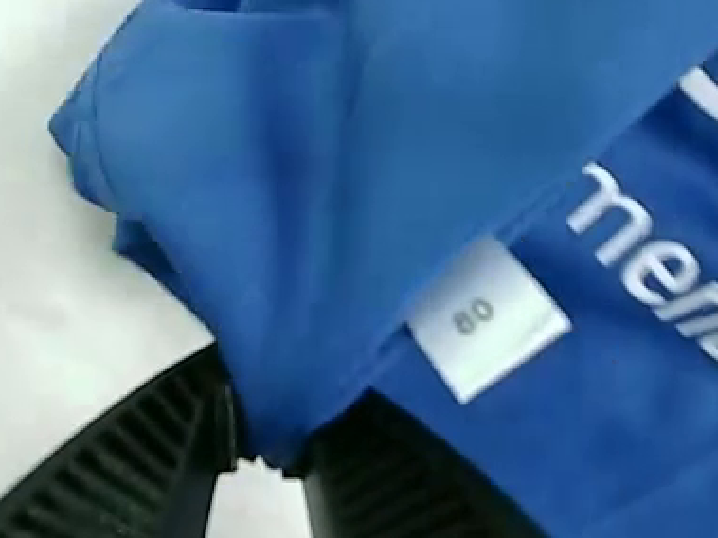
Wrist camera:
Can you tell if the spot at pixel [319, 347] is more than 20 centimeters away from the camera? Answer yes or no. No
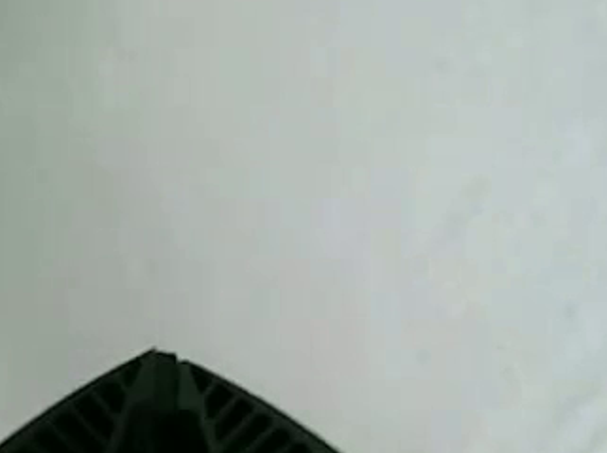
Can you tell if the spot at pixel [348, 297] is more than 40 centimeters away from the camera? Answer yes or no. No
